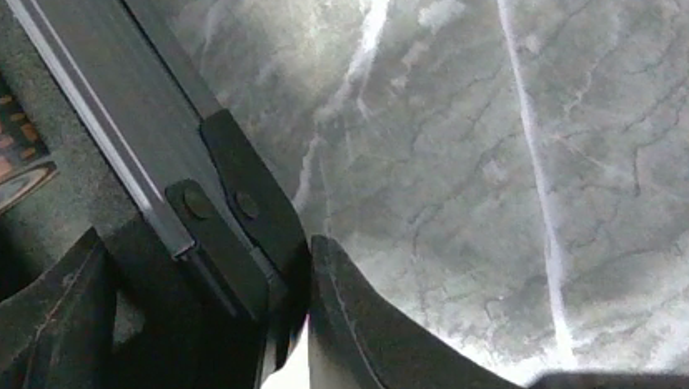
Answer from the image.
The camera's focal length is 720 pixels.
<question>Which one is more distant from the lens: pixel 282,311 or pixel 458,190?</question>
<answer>Pixel 458,190</answer>
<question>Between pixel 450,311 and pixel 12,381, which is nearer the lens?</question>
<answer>Pixel 12,381</answer>
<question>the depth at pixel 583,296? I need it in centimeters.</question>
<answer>Roughly 15.5 cm</answer>
